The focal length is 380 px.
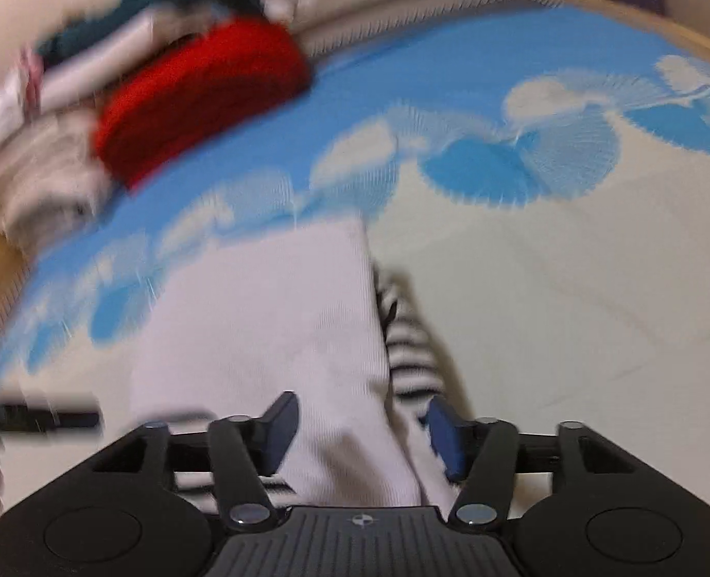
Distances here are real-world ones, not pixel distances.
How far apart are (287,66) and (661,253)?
0.85 metres

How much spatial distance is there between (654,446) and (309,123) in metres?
0.73

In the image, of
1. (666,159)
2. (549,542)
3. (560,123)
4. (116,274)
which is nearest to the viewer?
(549,542)

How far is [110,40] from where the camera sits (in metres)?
0.75

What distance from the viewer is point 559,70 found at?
513 millimetres

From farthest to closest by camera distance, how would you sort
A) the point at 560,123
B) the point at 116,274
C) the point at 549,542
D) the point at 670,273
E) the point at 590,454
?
the point at 116,274
the point at 560,123
the point at 670,273
the point at 590,454
the point at 549,542

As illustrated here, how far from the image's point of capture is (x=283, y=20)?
3.626 ft

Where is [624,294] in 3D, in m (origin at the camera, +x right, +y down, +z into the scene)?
(0.211, 0.001, 0.247)

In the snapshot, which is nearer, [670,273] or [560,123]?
[670,273]

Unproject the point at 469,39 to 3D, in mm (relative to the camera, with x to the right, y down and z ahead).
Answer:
(268, -605, 752)

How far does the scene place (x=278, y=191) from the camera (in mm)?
559

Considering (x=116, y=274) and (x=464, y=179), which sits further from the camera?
(x=116, y=274)

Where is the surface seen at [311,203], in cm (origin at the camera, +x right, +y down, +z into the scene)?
(-5.7, -11.3, 49.8)

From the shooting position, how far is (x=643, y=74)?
0.43 meters

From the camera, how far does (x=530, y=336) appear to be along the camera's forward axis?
0.861ft

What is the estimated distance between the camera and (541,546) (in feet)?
0.14

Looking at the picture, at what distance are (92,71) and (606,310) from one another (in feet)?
4.05

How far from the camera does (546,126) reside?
42.0 cm

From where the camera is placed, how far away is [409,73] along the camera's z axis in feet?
2.30

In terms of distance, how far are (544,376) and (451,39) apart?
0.89 m

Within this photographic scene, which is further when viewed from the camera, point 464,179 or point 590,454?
point 464,179

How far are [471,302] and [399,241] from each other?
112 millimetres

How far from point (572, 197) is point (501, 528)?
14.28 inches
